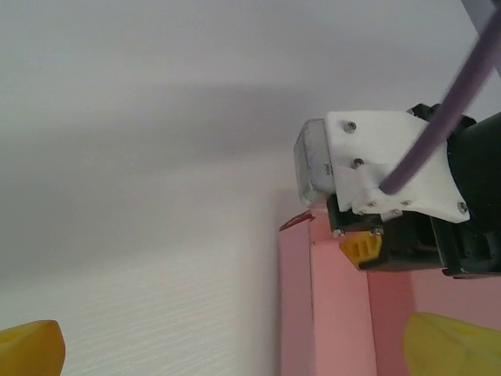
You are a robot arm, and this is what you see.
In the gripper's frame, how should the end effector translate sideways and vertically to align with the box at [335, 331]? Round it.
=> right: 9 centimeters, down: 14 centimeters
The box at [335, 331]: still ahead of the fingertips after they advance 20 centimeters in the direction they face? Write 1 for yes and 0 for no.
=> 0
